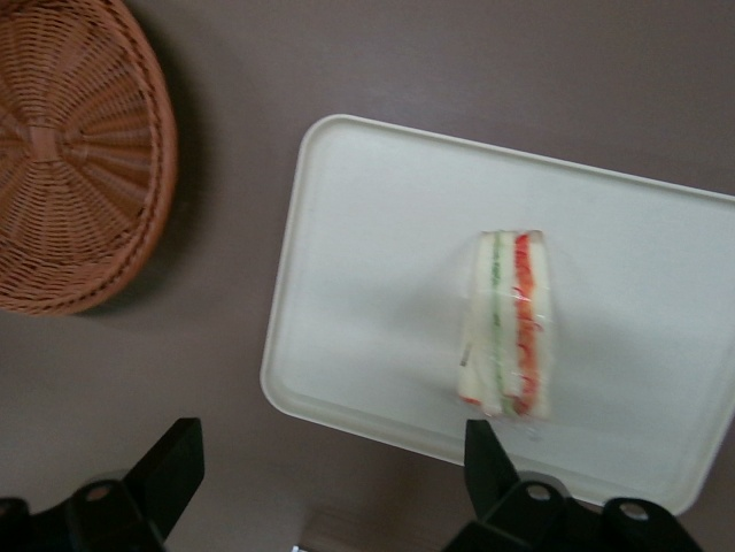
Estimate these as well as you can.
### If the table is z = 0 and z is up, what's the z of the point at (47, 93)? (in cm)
Approximately 1.5 centimeters.

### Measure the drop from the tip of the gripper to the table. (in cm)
Approximately 22.3 centimeters.

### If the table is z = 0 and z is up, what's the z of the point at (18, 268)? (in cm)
Approximately 2.3 centimeters.

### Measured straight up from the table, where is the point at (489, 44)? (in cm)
Approximately 0.0 centimeters.

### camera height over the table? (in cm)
Approximately 36.9 centimeters.

